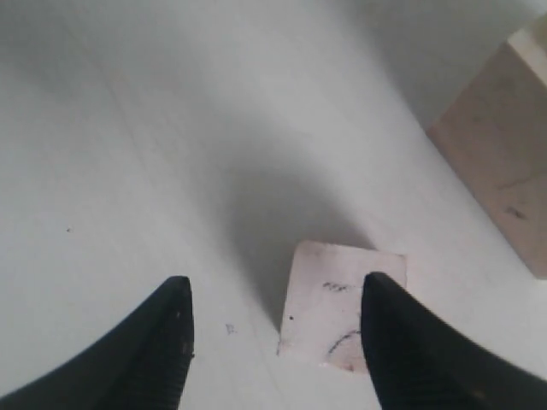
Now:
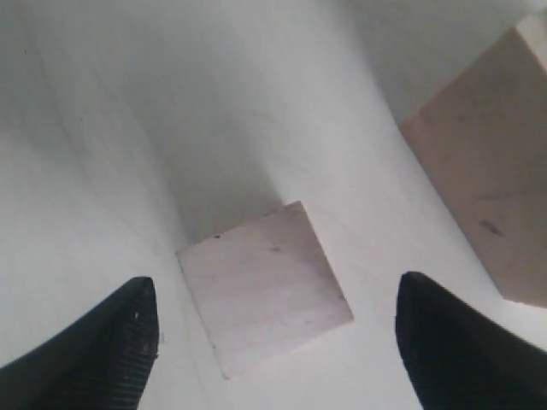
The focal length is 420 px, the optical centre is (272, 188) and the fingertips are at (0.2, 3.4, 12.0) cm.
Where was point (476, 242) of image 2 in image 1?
[505, 228]
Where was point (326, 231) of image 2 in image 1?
[374, 228]
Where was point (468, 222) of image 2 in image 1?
[496, 210]
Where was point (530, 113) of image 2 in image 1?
[530, 109]
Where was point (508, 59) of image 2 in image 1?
[505, 67]
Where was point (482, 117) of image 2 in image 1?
[493, 117]
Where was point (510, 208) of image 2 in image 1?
[529, 193]
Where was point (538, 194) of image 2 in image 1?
out of view
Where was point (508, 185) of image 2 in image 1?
[524, 172]
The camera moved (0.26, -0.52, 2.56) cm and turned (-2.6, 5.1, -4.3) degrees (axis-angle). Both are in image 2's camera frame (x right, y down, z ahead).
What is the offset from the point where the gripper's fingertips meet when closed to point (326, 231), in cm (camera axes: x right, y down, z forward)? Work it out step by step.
Match in image 1: (374, 228)
Lens distortion: small
With the camera's turn undone = (374, 228) rotated by (2.6, -5.1, 4.3) degrees = (332, 214)
Disparity in y = 214 - 231 = -17 px
Pixels from centre = 214 - 188 = 26 px
Depth = (focal length * move down - pixels from centre * move ahead) / disparity = (420 * (-0.52) - 26 * 2.56) / (-17) = (-218.4 - 66.56) / (-17) = -284.96 / (-17) = 16.8 cm
Right of the camera = (x - centre x) * depth / focal length = (326 - 272) * 16.8 / 420 = 2.2 cm
Down from the camera = (y - centre y) * depth / focal length = (231 - 188) * 16.8 / 420 = 1.7 cm
Offset = (right, down, depth) - fingertips = (2.2, 1.7, 16.8) - (0.2, 3.4, 12.0) = (2.0, -1.7, 4.8) cm
Between the fingers? no
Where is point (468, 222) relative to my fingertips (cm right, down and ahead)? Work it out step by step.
Match in image 1: (496, 210)
Lens distortion: small, but the shift is too small to rely on once the turn is undone
Estimated depth: about 15.8 cm
Right of the camera = (x - centre x) * depth / focal length = (468 - 272) * 15.8 / 420 = 7.4 cm
Down from the camera = (y - centre y) * depth / focal length = (222 - 188) * 15.8 / 420 = 1.3 cm
Offset = (right, down, depth) - fingertips = (7.4, 1.3, 15.8) - (0.2, 3.4, 12.0) = (7.2, -2.1, 3.8) cm
Between the fingers? no
